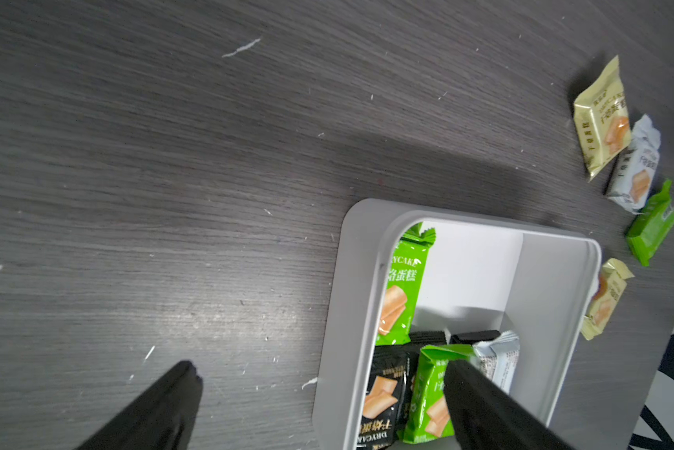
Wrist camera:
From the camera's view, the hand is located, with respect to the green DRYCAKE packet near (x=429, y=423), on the left.
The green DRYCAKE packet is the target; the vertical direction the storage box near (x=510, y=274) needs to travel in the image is down.
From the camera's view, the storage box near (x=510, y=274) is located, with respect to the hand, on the right.
